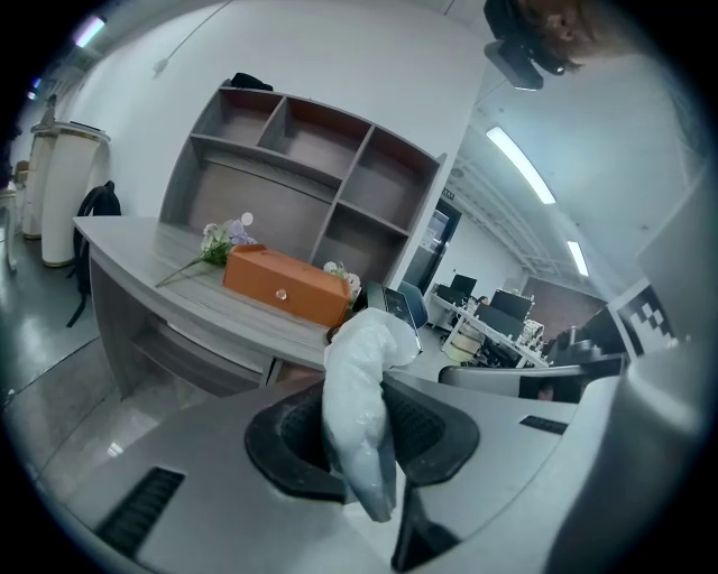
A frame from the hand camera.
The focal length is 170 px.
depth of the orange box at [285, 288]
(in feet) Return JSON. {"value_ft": 0.9}
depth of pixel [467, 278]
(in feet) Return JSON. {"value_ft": 8.5}
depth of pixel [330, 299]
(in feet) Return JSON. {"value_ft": 1.0}
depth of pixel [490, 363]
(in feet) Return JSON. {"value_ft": 7.3}
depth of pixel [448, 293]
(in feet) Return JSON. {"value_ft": 9.1}
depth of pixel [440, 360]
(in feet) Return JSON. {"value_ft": 7.1}
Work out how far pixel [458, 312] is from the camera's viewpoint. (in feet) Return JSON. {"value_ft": 7.8}
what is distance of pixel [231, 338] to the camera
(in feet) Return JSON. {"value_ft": 0.6}
